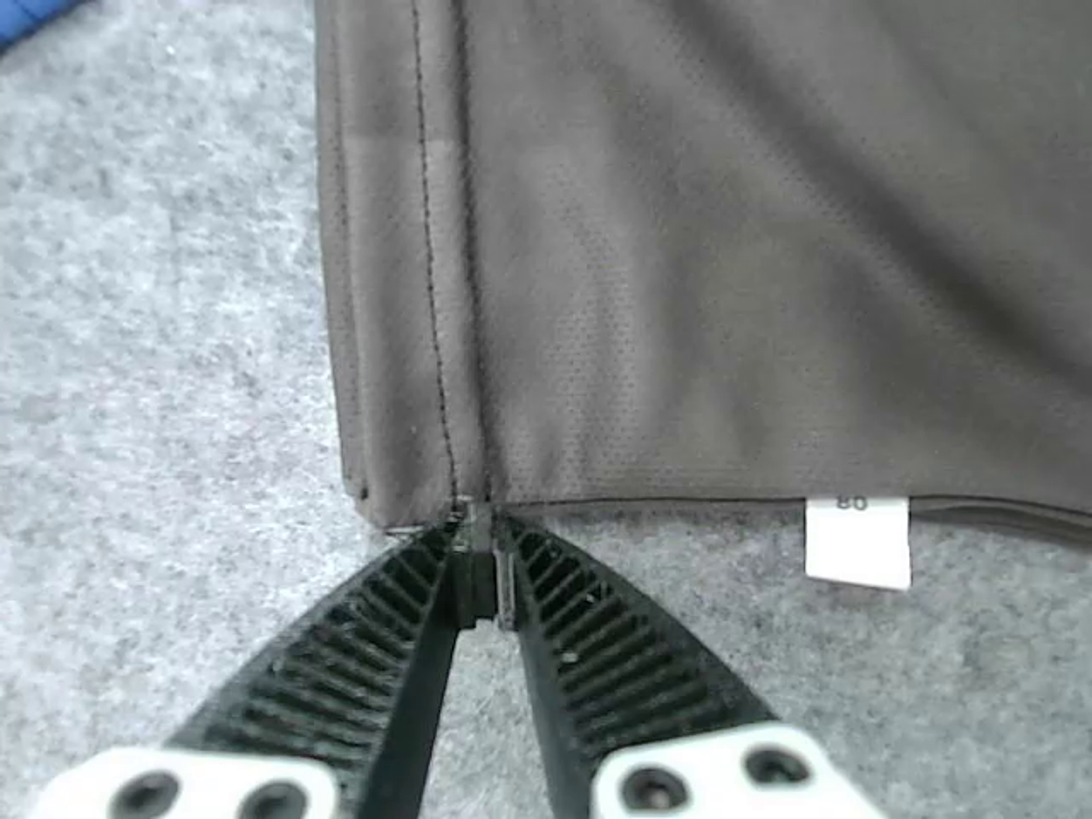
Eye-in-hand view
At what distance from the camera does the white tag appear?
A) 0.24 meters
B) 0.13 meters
B) 0.13 meters
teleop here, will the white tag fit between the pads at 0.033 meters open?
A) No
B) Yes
B) Yes
